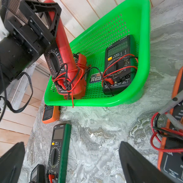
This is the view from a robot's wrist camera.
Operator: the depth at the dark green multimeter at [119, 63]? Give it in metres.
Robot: 0.294 metres
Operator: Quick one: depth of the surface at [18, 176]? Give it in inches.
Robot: 2.9 inches
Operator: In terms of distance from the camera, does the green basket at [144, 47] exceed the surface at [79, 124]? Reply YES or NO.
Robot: NO
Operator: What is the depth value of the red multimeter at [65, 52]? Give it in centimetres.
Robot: 22.1 centimetres
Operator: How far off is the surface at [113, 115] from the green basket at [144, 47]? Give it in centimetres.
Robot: 16.9 centimetres
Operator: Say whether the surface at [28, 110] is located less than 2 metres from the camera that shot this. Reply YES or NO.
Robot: YES
